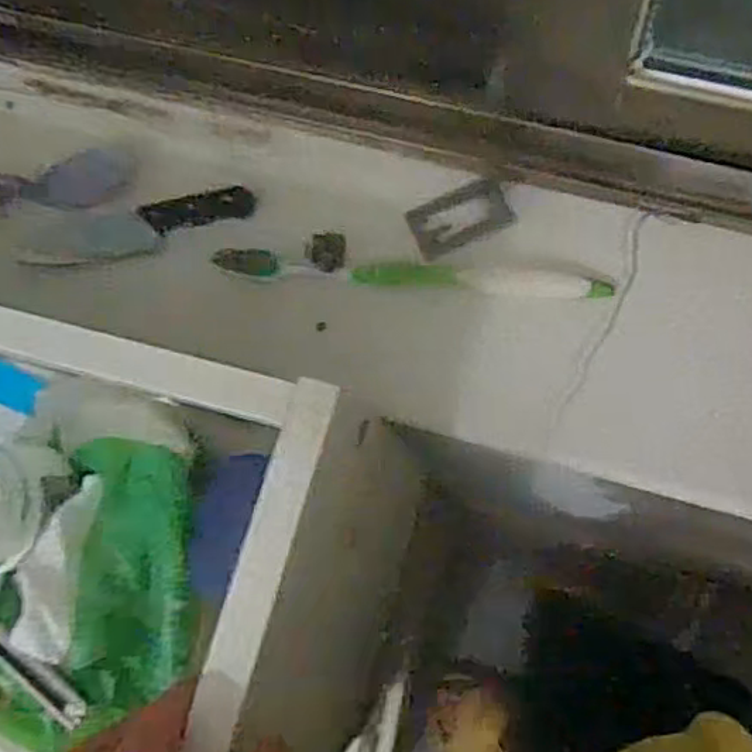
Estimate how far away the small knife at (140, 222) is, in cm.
39.1
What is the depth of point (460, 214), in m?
0.390
